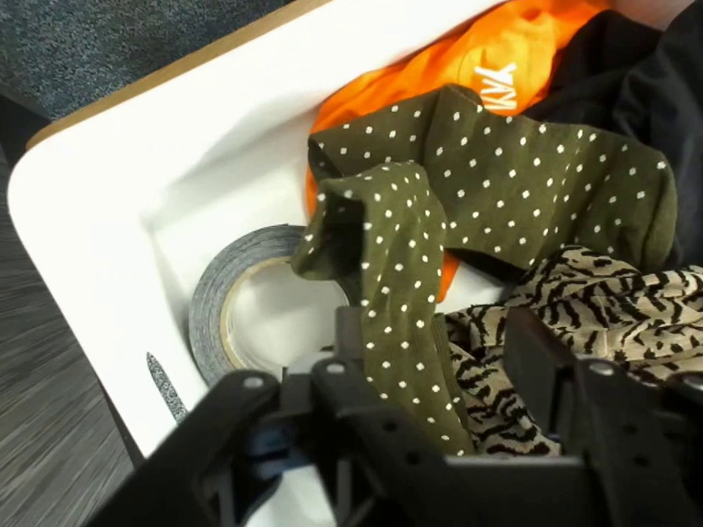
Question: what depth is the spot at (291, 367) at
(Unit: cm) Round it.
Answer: 37 centimeters

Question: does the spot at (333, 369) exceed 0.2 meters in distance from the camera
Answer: no

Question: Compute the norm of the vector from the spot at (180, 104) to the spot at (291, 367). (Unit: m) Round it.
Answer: 0.20 meters

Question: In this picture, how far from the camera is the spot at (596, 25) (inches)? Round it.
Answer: 13 inches

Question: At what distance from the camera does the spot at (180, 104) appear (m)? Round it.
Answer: 0.22 meters

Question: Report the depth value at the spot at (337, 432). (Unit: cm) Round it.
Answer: 10 centimeters

